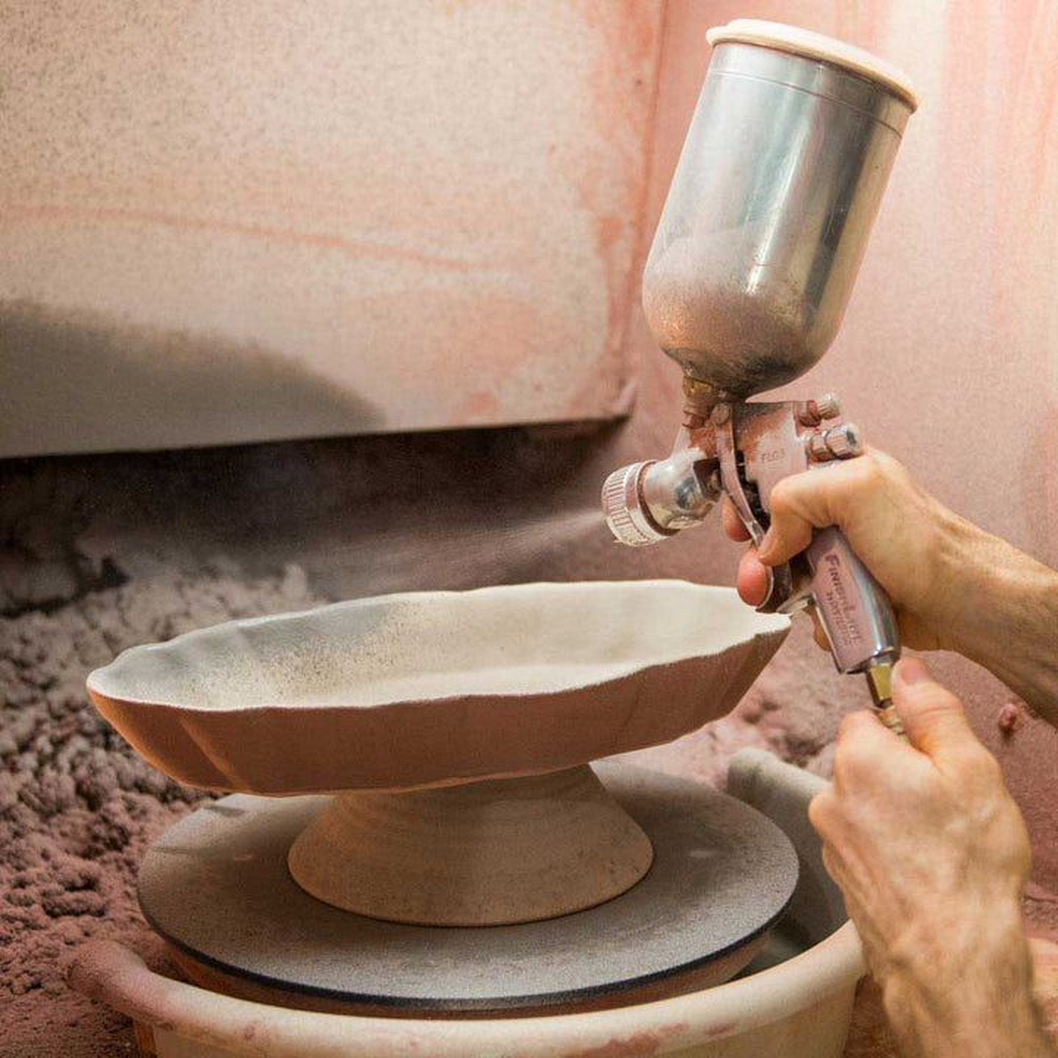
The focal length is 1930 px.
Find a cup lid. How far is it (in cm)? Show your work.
Pixel: (817, 52)
Endpoints: (714, 27), (917, 94)
Size in the image = sqrt((917 - 714)^2 + (94 - 27)^2) = 214 px
True size ≈ 9.9 cm
Depth = focal length * true size / size in the image = 1930 * 9.9 / 214 = 89.3 cm
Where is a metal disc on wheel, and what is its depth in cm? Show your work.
Pixel: (470, 967)
Endpoints: (149, 919), (792, 892)
Size in the image = sqrt((792 - 149)^2 + (919 - 892)^2) = 644 px
True size ≈ 33.0 cm
Depth = focal length * true size / size in the image = 1930 * 33.0 / 644 = 98.9 cm
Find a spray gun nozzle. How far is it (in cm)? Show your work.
Pixel: (657, 498)
Endpoints: (606, 517), (711, 478)
Size in the image = sqrt((711 - 606)^2 + (517 - 478)^2) = 112 px
True size ≈ 5.6 cm
Depth = focal length * true size / size in the image = 1930 * 5.6 / 112 = 96.5 cm
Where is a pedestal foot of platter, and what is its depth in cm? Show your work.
Pixel: (473, 850)
Endpoints: (288, 858), (650, 844)
Size in the image = sqrt((650 - 288)^2 + (858 - 844)^2) = 362 px
True size ≈ 18.8 cm
Depth = focal length * true size / size in the image = 1930 * 18.8 / 362 = 100.2 cm
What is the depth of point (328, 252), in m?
1.327
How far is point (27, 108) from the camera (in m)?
1.146
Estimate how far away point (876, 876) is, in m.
0.782
